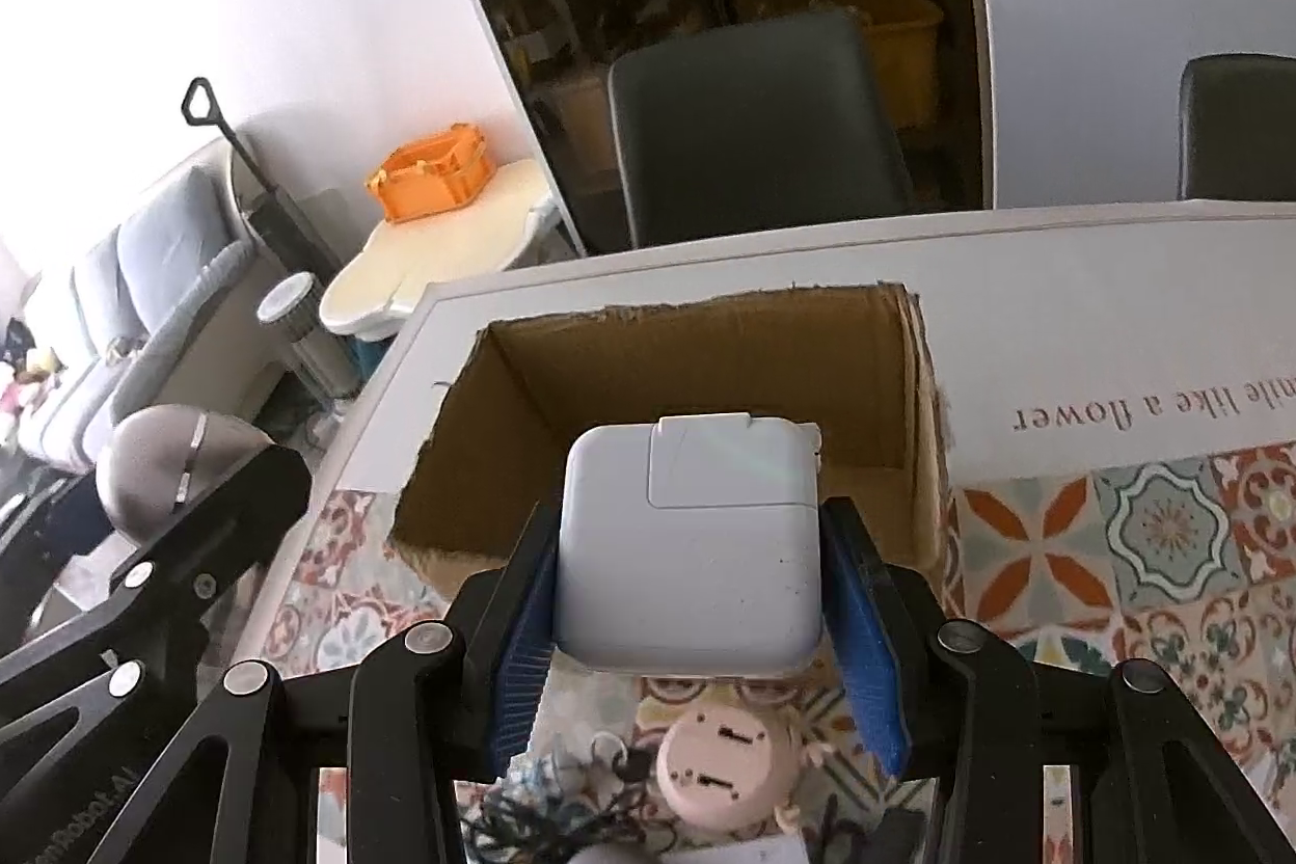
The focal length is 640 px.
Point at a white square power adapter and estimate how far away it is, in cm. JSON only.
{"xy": [692, 545], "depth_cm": 9.7}
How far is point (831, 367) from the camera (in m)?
0.319
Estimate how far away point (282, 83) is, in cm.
149.7
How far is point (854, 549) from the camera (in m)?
0.094
